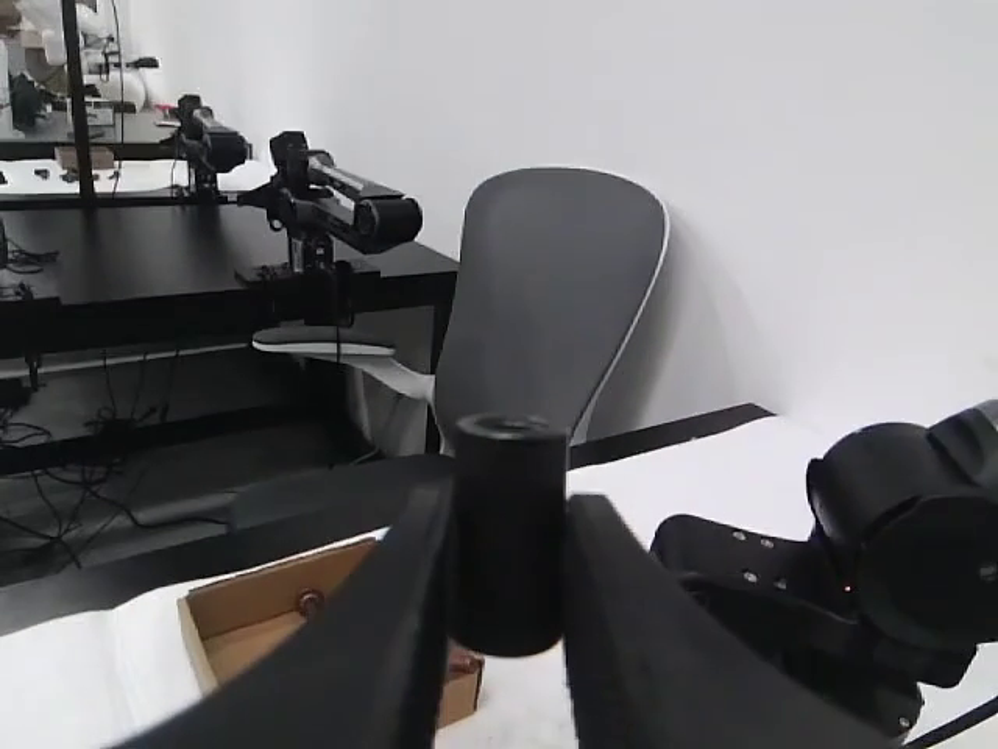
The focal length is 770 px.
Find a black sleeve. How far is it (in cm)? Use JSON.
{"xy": [509, 468], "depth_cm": 10.6}
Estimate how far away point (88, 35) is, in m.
2.84
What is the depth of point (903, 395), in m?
0.86
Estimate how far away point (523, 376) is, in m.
1.20
